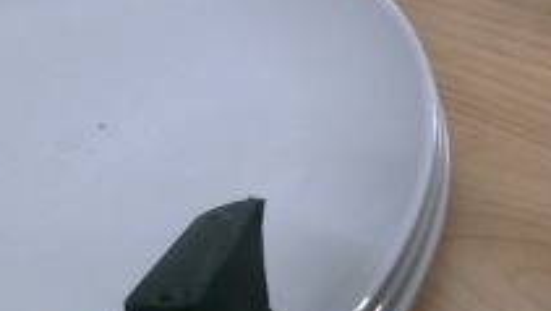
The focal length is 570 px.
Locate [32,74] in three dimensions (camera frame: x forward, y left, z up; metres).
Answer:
(0.217, 0.082, 0.027)

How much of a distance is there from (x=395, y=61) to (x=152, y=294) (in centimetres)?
11.8

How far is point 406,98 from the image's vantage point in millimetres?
156

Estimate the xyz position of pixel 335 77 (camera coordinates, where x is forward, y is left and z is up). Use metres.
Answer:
(0.183, -0.020, 0.025)

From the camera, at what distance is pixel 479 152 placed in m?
0.167

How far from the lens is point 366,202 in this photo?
0.146m

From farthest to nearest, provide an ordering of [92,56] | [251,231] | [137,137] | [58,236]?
[92,56] → [137,137] → [58,236] → [251,231]

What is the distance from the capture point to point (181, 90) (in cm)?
20.5

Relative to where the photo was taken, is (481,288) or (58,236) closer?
(481,288)

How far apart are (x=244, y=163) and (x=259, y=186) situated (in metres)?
0.012

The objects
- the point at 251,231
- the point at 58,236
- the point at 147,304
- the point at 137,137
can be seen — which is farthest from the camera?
the point at 137,137

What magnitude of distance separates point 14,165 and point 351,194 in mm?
109

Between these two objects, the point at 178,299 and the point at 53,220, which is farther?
the point at 53,220

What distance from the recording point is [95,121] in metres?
0.202

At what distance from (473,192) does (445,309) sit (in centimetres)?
3.9

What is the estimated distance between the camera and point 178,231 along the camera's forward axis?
0.534 ft

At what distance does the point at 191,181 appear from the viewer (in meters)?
0.177

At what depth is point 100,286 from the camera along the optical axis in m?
0.149

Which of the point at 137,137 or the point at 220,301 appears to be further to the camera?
the point at 137,137

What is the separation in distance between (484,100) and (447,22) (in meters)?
0.045

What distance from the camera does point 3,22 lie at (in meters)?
0.227

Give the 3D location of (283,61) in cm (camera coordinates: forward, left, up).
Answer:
(19.9, -0.4, 3.2)

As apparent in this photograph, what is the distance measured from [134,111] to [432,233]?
0.375 feet
